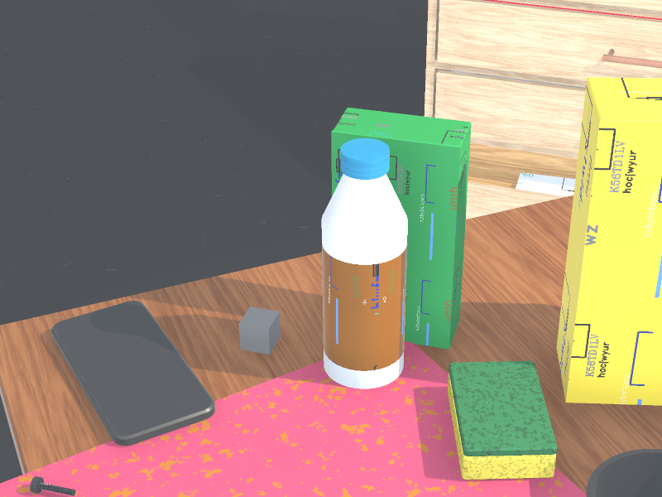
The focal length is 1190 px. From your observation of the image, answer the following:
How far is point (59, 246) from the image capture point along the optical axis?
89.38 inches

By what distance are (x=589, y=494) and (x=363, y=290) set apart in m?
0.23

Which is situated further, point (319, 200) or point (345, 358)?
point (319, 200)

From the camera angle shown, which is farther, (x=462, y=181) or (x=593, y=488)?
(x=462, y=181)

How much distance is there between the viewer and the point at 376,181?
2.373ft

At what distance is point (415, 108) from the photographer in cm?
277.5

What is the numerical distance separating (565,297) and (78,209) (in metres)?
1.74

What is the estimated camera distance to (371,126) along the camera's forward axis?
2.517ft

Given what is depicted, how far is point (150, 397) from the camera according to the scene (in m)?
0.77

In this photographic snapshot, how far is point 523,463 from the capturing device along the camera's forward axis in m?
0.70

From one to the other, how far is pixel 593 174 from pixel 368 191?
5.29 inches

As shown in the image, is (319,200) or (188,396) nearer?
(188,396)

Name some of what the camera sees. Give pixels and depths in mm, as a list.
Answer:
- sponge (501,421): 720 mm
- phone (131,373): 791 mm

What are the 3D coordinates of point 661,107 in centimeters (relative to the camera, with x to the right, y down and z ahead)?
(19.0, -8.1, 68.1)

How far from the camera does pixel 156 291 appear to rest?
2.924 feet

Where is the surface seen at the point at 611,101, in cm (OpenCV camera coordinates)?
(16.2, -8.5, 68.8)

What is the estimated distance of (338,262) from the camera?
0.74 metres

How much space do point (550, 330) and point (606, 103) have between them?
0.698ft
